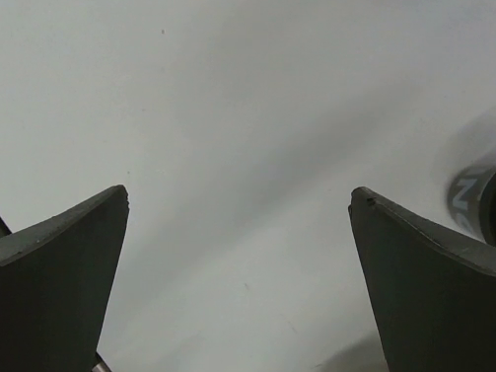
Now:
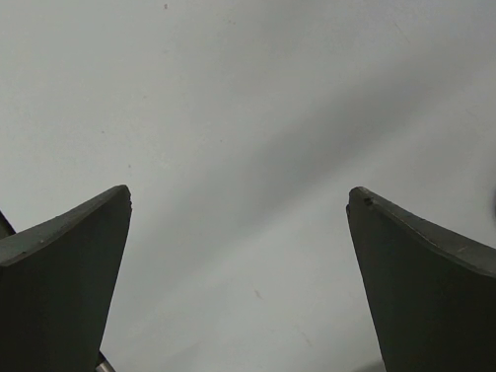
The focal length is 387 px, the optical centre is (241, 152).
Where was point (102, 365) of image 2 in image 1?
[98, 366]
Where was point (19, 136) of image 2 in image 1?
[23, 147]
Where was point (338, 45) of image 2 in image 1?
[311, 65]
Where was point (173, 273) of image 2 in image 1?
[168, 271]
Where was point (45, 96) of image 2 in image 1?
[50, 110]
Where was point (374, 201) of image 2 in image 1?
on the gripper
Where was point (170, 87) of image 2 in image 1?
[166, 101]
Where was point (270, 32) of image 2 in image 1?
[254, 54]
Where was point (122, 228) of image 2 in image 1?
on the gripper
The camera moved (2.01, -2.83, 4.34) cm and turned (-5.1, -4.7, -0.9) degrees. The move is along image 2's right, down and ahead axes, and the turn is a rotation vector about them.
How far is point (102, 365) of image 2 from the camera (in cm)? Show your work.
Match in image 1: (98, 366)
Lens distortion: small
Corrected for the turn = (98, 366) rotated by (5.1, 4.7, 0.9) degrees = (135, 316)
Parallax in y = 316 - 365 = -49 px
Pixels from centre = 316 - 152 = 164 px
Depth = (focal length * move down - pixels from centre * move ahead) / parallax = (387 * (-2.83) - 164 * 4.34) / (-49) = (-1095.21 - 711.76) / (-49) = -1806.97 / (-49) = 36.9 cm
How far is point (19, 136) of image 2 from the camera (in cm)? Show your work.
Match in image 1: (23, 147)
Lens distortion: small
Corrected for the turn = (23, 147) rotated by (5.1, 4.7, 0.9) degrees = (62, 110)
Parallax in x = 62 - 19 = 43 px
Pixels from centre = 62 - 241 = -179 px
Depth = (focal length * move right - pixels from centre * move ahead) / parallax = (387 * 2.01 - (-179) * 4.34) / 43 = (777.87 - (-776.86)) / 43 = 1554.73 / 43 = 36.2 cm
